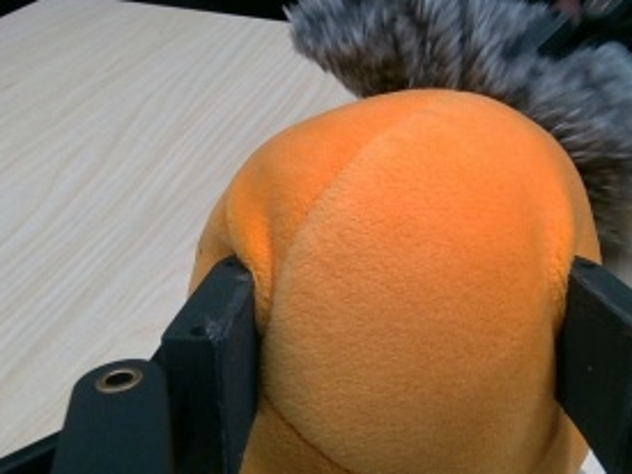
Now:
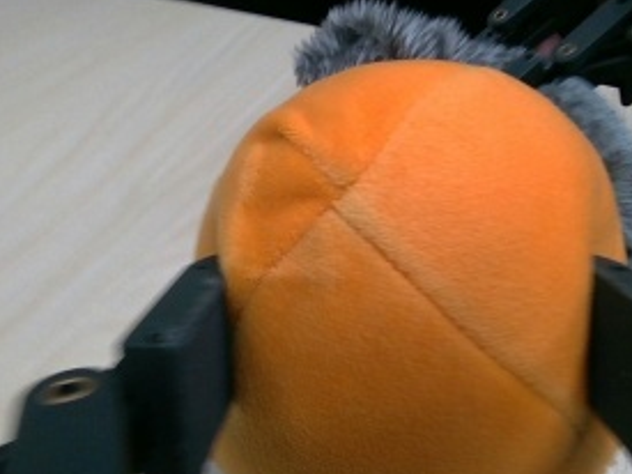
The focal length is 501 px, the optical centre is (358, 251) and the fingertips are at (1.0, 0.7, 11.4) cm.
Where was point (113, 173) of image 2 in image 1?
[134, 186]
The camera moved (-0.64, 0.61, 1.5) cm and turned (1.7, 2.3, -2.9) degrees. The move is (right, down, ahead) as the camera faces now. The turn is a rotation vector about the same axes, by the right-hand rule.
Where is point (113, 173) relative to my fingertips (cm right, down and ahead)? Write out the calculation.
In image 1: (134, 186)
Lens distortion: small
With the camera's turn undone = (134, 186) rotated by (-1.7, -2.3, 2.9) degrees = (114, 188)
Shift in y = 188 - 173 = 15 px
Pixels from centre = 188 - 251 = -63 px
Depth = (focal length * move down - pixels from centre * move ahead) / shift = (501 * 0.61 - (-63) * 1.5) / 15 = (305.61 - (-94.5)) / 15 = 400.11 / 15 = 26.7 cm
Right of the camera = (x - centre x) * depth / focal length = (113 - 358) * 26.7 / 501 = -13.1 cm
Down from the camera = (y - centre y) * depth / focal length = (173 - 251) * 26.7 / 501 = -4.2 cm
From the fingertips = (right, down, depth) - fingertips = (-13.1, -4.2, 26.7) - (1.0, 0.7, 11.4) = (-14.1, -4.9, 15.3) cm
Between the fingers? no
